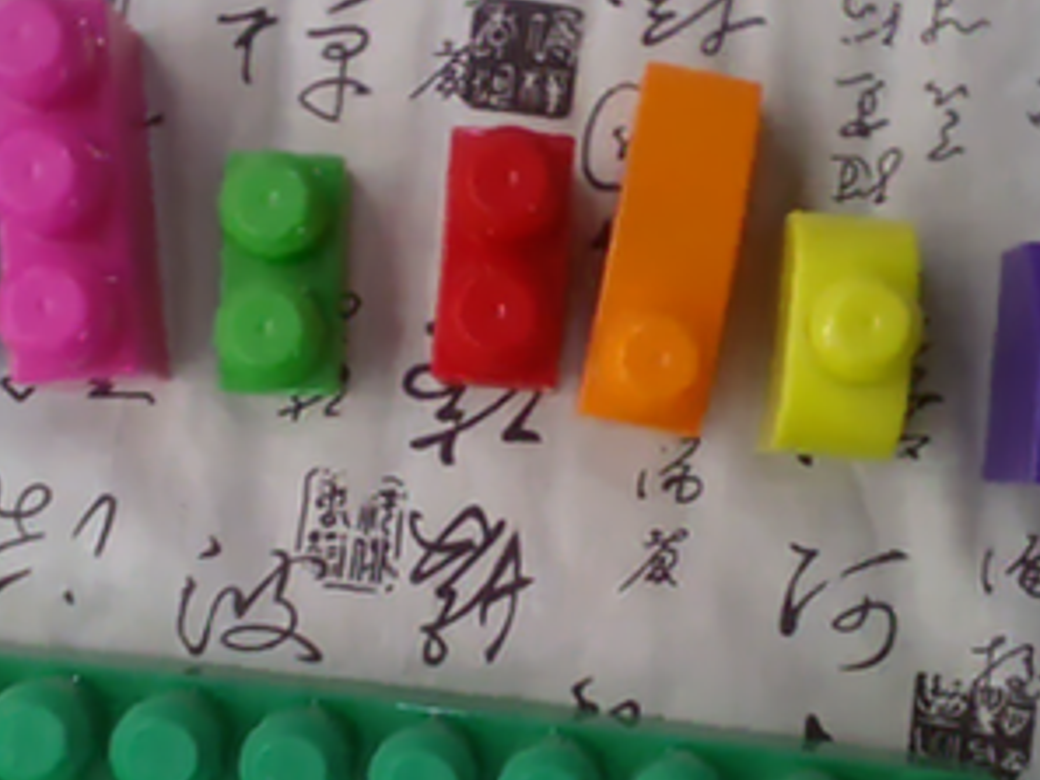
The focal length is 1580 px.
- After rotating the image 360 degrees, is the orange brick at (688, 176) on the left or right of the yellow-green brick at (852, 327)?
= left
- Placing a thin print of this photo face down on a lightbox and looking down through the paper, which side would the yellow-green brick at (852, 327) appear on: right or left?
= left
